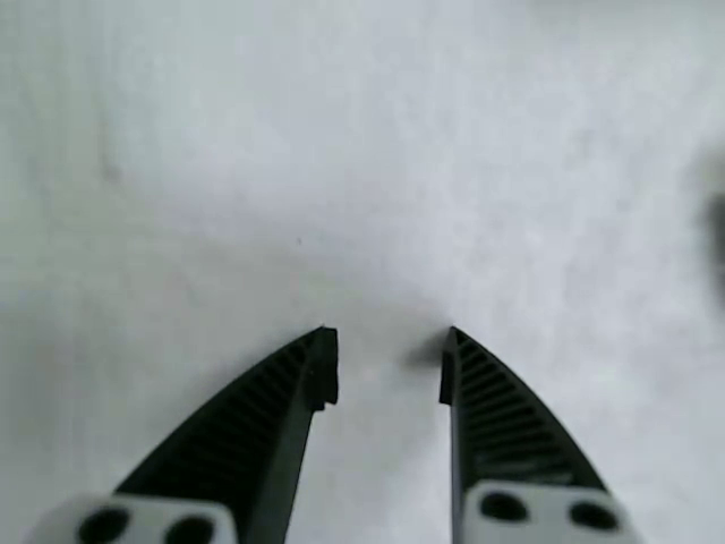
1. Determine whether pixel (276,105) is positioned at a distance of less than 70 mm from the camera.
Nope
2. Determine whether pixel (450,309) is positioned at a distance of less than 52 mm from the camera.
Nope
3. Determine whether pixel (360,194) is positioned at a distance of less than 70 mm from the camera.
Nope
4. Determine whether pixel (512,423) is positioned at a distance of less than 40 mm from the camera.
Nope
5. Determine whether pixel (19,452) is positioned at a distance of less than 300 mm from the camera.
Yep
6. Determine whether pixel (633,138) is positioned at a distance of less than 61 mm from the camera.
Nope
